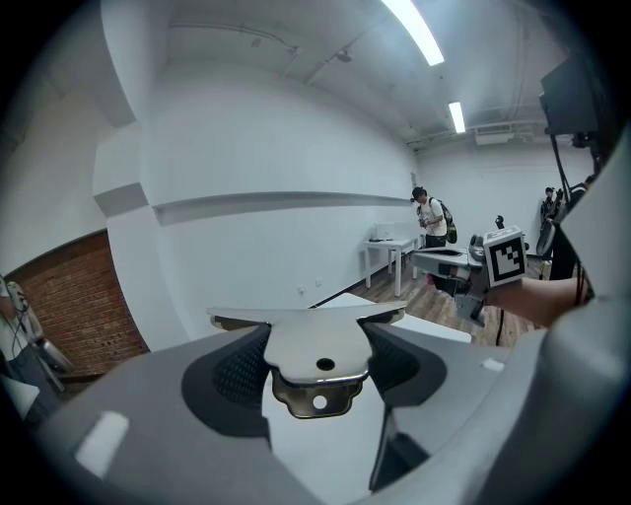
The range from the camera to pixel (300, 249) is 168 cm.
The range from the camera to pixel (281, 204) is 150 cm.
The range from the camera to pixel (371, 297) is 194 cm.
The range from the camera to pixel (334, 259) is 200 cm.
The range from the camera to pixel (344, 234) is 207 cm.
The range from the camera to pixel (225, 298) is 125 cm.
